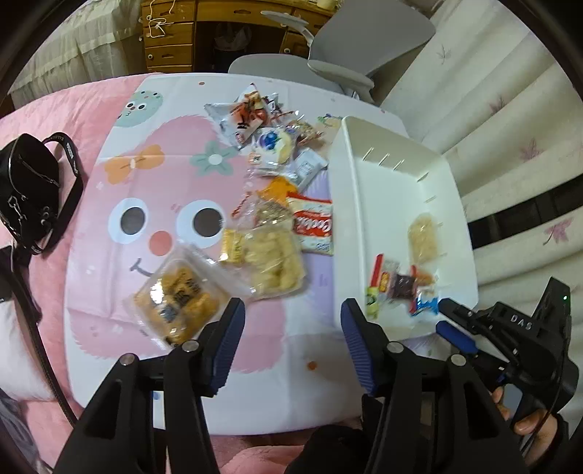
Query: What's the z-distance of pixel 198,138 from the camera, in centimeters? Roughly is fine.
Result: 31 centimeters
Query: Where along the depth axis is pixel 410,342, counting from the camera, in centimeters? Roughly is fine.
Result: 31 centimeters
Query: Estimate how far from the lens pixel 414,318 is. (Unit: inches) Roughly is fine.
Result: 13 inches
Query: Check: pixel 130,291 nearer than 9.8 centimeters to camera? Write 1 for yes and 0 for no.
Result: 0
